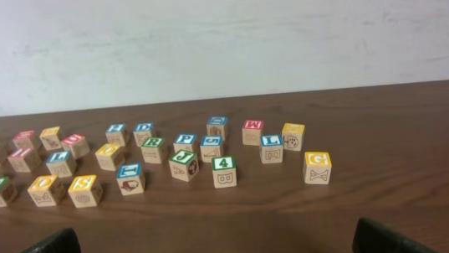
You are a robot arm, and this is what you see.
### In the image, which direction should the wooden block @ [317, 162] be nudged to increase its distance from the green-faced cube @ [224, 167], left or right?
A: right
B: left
A

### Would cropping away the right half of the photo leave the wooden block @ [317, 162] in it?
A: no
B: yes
A

